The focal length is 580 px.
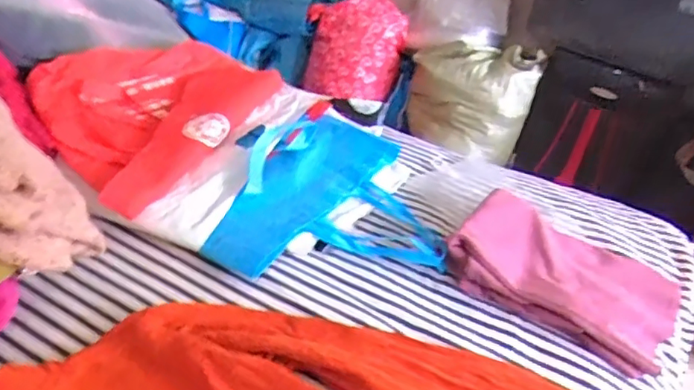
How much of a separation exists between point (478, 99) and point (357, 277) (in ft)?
3.59

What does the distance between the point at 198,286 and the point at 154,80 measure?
0.46 metres

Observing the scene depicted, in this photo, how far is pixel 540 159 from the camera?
183.4 cm

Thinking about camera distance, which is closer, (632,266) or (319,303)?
(319,303)

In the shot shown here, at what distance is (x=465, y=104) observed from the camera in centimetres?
170.5

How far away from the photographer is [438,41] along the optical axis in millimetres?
1790

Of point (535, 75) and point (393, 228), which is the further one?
point (535, 75)

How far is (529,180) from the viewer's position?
41.23 inches

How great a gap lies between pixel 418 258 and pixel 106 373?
39.8 cm

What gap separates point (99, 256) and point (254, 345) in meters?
0.25

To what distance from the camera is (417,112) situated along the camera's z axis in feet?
5.93

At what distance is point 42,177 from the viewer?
2.035 ft

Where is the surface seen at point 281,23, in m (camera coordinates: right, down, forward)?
(-0.220, -0.573, 1.924)

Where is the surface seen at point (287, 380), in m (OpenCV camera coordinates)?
(-0.058, 0.179, 0.557)

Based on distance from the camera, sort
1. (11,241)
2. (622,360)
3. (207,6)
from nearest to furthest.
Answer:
1. (11,241)
2. (622,360)
3. (207,6)

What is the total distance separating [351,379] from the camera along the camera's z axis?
569mm

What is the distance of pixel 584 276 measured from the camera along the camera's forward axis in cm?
75.4

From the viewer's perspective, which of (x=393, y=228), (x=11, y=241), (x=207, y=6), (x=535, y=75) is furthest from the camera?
(x=207, y=6)

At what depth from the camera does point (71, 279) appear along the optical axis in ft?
2.17

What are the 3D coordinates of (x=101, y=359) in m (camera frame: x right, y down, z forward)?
(-0.239, 0.161, 0.563)

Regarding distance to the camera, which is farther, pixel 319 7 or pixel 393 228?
pixel 319 7

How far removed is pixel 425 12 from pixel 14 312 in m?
1.50

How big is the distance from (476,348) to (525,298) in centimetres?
9.3
